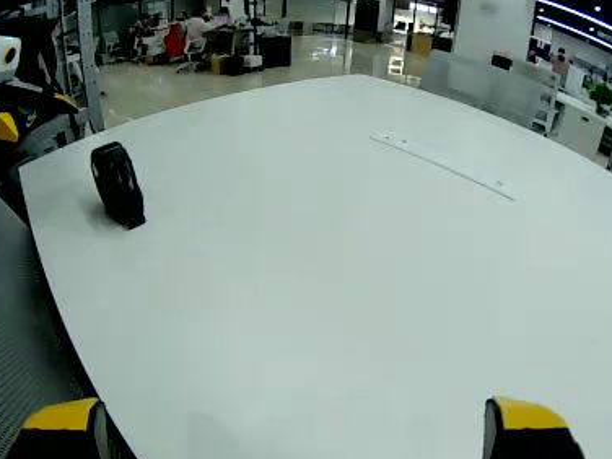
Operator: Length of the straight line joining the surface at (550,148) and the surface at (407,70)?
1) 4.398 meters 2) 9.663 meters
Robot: 1)
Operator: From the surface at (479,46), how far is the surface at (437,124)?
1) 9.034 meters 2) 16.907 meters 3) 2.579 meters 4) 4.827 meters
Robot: 4)
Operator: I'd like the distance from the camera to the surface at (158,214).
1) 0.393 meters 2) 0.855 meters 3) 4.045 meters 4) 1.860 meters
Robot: 1)
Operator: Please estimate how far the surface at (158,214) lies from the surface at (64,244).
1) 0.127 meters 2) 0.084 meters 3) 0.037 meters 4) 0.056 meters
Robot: 1)
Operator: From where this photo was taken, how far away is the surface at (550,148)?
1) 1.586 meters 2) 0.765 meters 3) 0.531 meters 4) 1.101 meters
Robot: 2)
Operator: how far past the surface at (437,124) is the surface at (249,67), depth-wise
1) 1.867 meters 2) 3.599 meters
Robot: 2)
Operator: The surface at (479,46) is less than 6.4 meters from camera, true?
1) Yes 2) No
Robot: 1)
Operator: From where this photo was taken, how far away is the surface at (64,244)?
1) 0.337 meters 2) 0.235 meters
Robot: 1)
